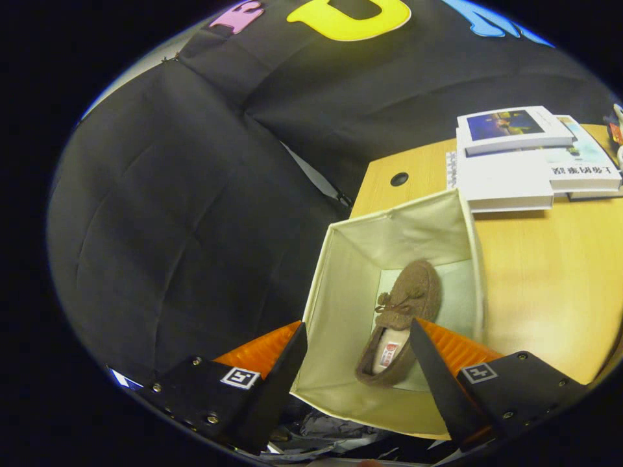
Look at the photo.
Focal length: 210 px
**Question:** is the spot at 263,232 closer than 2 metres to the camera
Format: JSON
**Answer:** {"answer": true}

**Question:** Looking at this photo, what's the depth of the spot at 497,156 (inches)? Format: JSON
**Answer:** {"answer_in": 9.8}

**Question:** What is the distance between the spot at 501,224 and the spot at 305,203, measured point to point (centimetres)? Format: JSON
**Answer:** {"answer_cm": 77.8}

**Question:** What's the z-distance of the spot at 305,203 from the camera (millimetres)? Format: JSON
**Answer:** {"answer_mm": 940}

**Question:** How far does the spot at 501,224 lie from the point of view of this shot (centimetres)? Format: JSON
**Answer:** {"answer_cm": 25.4}

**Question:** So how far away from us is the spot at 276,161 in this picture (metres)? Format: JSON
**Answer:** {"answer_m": 0.862}

